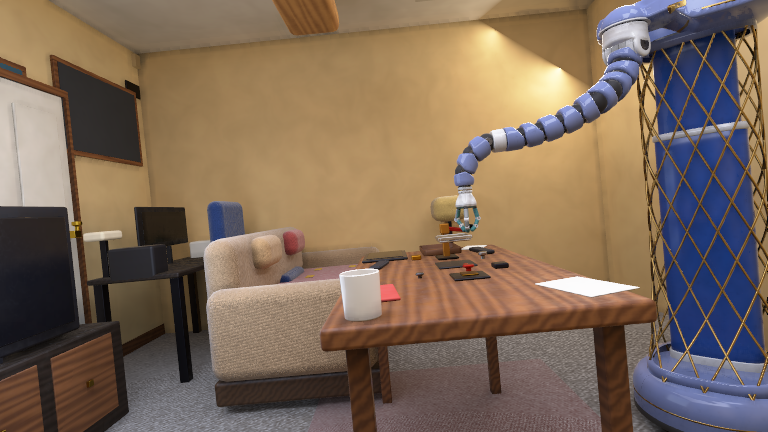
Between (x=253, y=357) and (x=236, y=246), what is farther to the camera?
(x=236, y=246)

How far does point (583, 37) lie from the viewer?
12.367 feet

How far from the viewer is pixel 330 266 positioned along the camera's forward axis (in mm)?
3603

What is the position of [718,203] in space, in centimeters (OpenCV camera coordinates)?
(138.0, -5.2, 164.9)

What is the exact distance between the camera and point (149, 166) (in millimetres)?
3839

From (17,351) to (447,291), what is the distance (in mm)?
1849

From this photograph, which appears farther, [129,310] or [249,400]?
[129,310]

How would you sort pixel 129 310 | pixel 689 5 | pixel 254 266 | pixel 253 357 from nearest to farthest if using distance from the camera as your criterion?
pixel 689 5, pixel 253 357, pixel 254 266, pixel 129 310

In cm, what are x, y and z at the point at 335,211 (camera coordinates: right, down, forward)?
(-46.4, -4.3, 382.5)

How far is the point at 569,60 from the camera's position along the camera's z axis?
148.61 inches

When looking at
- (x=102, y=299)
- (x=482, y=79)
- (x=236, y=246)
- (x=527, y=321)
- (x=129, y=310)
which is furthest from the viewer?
(x=482, y=79)

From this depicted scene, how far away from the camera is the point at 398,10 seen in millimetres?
3461

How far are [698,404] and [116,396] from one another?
2.686m

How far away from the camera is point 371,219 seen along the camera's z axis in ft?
12.541

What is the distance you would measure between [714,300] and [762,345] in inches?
8.91

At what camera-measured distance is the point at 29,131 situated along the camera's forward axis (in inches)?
99.56

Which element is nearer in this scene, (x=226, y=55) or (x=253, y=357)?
(x=253, y=357)

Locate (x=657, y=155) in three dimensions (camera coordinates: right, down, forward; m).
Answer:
(1.236, -0.273, 1.806)

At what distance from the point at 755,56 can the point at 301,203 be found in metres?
3.227

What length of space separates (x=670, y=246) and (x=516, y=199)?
2.037 metres

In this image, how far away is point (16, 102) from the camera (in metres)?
2.476

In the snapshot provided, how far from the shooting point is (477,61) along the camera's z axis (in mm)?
3785

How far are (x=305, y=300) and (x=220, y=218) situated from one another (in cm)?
134.0
